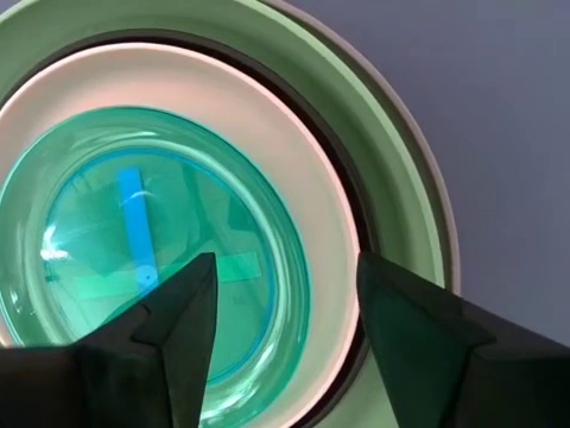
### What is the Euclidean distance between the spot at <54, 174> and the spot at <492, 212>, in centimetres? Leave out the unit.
19.5

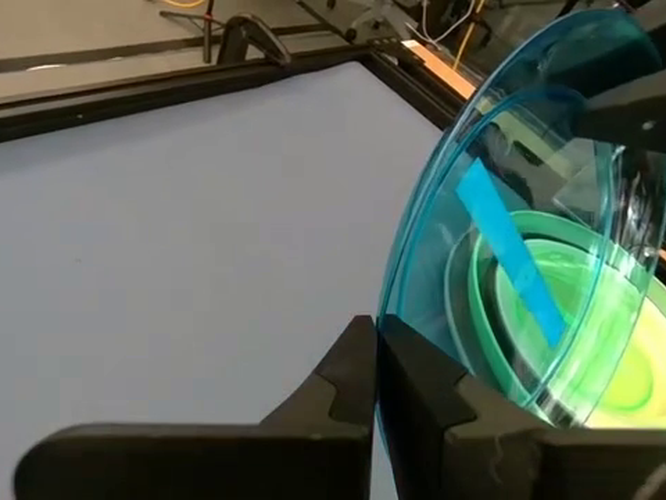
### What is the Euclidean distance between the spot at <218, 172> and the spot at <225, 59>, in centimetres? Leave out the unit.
19.4

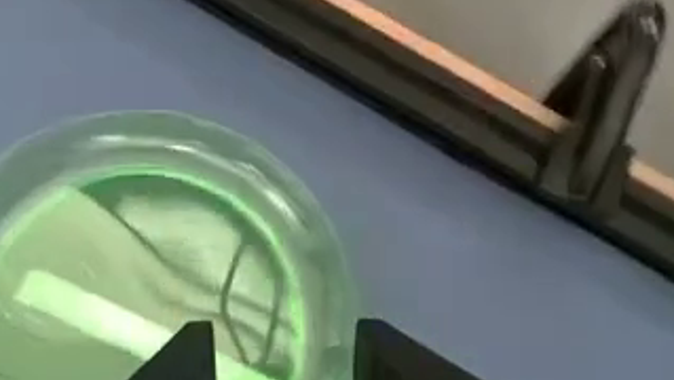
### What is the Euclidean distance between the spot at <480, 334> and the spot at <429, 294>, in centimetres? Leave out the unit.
2.2

